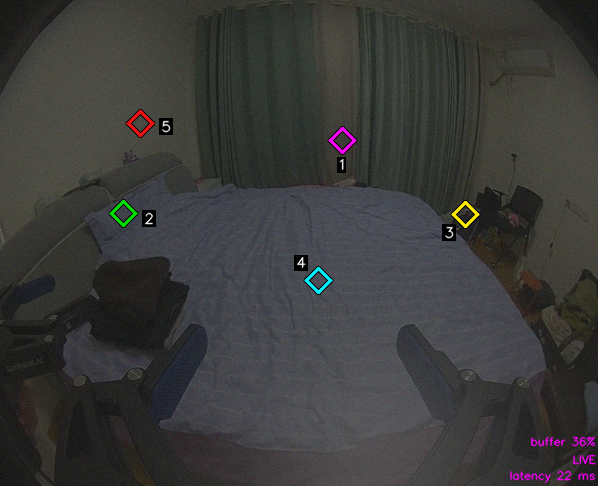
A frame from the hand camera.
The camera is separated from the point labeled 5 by 1.3 meters.
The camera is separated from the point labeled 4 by 0.8 meters.
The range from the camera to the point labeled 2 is 0.9 meters.
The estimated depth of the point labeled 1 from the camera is 2.2 meters.
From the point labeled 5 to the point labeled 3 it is 3.4 meters.
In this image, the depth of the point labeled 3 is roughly 2.2 meters.
